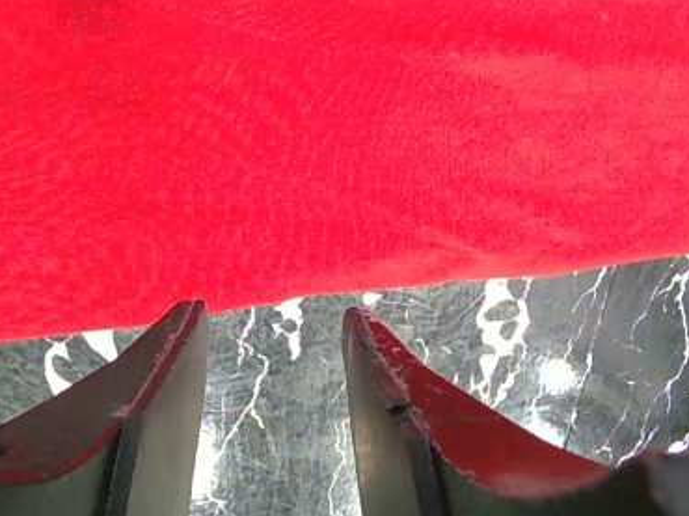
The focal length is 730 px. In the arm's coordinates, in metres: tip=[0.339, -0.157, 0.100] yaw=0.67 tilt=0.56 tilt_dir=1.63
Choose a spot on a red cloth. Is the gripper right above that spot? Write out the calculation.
Red cloth: pixel (81, 51)
Where the gripper would land: (187, 188)
Offset right in the picture ≈ -0.028 m
Offset up in the picture ≈ 0.044 m
Picture right, in the arm's axes = (cos(yaw), sin(yaw)) = (cos(0.67), sin(0.67)) = (0.784, 0.621)
Picture up, in the arm's axes = (-sin(yaw), cos(yaw)) = (-0.621, 0.784)
Move = offset right × picture right + offset up × picture up = -0.028 × (0.784, 0.621) + 0.044 × (-0.621, 0.784) = (-0.049, 0.017) m
Target = tip + move = (0.339, -0.157) + (-0.049, 0.017) = (0.290, -0.140) m
Distance to move = √((-0.049)² + 0.017²) = 0.052 m
Lined up (within 0.02 m)? 0.052 ≥ 0.02, so no
